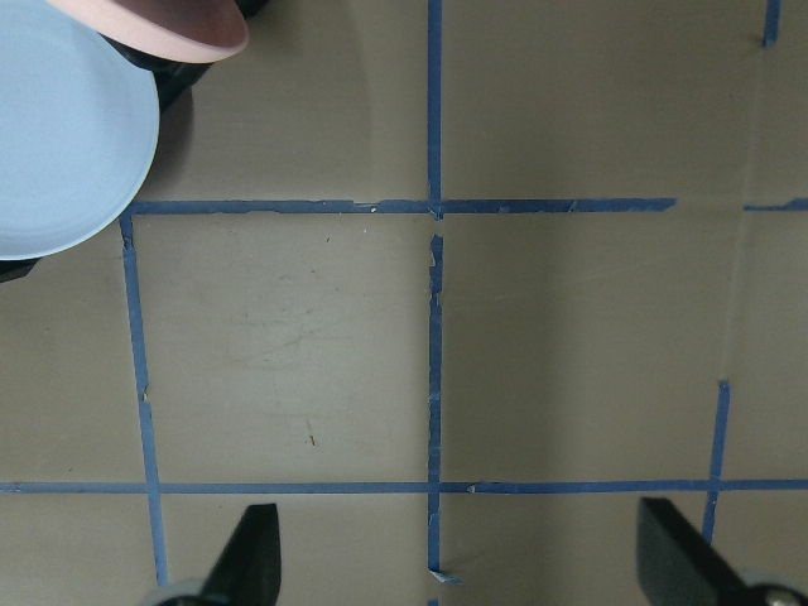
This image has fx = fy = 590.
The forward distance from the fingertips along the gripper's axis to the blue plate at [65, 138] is 27.6 centimetres.
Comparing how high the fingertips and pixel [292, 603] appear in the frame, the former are higher.
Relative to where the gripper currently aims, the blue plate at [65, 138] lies 26.1 centimetres to the left and 14.7 centimetres up.
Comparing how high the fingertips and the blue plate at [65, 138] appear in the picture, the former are lower.
